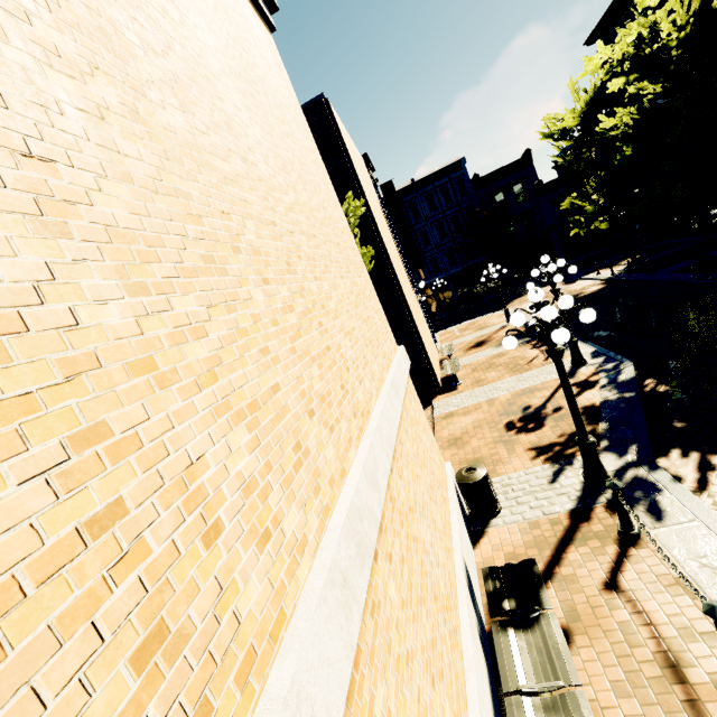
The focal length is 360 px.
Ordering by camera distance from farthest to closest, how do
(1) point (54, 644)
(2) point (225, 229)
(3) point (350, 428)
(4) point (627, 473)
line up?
(4) point (627, 473) → (3) point (350, 428) → (2) point (225, 229) → (1) point (54, 644)

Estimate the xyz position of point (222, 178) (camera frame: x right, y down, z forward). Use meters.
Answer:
(-0.92, -1.21, 2.42)

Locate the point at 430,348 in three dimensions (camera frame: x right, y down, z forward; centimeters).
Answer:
(335, -44, 1662)

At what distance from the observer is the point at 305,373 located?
101 inches

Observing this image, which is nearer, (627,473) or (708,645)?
(708,645)

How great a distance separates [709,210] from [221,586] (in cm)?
3036

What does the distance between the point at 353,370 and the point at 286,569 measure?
2.24 m

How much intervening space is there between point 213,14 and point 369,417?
14.0 feet

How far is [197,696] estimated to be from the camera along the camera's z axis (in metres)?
1.05

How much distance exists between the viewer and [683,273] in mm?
16469

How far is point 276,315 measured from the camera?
245 cm

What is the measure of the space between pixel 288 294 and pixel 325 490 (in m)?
1.47

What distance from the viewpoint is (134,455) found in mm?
1135

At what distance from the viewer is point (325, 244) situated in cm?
446

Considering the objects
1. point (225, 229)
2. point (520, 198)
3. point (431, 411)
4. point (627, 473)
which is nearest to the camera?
point (225, 229)

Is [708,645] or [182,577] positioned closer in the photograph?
[182,577]

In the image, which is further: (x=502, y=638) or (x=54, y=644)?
(x=502, y=638)

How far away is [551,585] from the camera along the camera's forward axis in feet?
16.4

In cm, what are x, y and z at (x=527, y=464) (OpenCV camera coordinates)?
(367, 230, 780)

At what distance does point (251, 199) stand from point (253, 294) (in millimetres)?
973

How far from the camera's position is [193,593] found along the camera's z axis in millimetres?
1154

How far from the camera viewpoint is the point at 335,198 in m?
6.35

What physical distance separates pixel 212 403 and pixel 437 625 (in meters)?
3.17
